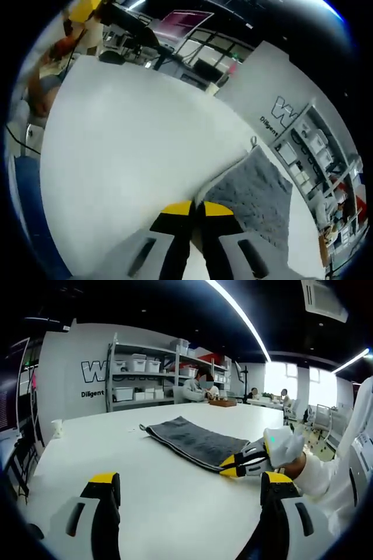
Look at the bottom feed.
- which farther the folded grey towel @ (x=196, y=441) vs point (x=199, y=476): folded grey towel @ (x=196, y=441)
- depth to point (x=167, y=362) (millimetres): 3159
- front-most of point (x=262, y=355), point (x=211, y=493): point (x=211, y=493)
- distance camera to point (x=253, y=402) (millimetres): 3005
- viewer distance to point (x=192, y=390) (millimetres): 1772
